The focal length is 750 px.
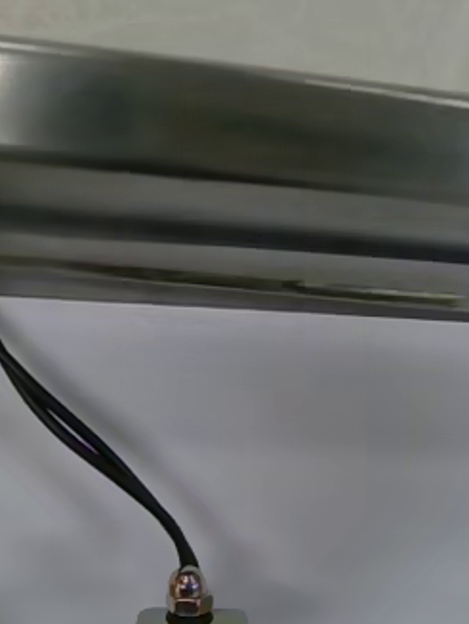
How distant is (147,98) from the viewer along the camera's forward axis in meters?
0.078

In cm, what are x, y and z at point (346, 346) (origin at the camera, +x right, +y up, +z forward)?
(1.7, -0.6, 11.7)

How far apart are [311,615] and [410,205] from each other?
0.071 m

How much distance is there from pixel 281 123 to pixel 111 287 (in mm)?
39

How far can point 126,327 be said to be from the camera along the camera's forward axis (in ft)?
0.359

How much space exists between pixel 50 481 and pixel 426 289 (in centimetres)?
6.4

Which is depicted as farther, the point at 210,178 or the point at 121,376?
the point at 121,376

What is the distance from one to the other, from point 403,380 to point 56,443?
0.055 metres

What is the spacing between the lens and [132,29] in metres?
0.107

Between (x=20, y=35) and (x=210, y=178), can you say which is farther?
(x=20, y=35)

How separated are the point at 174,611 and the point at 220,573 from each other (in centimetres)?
2.0

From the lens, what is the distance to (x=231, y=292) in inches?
4.39

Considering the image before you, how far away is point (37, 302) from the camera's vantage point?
0.106m

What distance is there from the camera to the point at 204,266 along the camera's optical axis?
108mm

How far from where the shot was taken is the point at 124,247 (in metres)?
0.103

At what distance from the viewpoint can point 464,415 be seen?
12.2 cm

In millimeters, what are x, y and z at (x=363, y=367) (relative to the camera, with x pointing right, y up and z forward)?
(20, -9, 118)

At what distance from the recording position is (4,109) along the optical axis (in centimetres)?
7.5

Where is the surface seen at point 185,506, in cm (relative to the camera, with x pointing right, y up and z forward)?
(-0.8, -3.0, 11.4)

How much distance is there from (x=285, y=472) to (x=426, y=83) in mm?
62

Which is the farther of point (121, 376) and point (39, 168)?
point (121, 376)
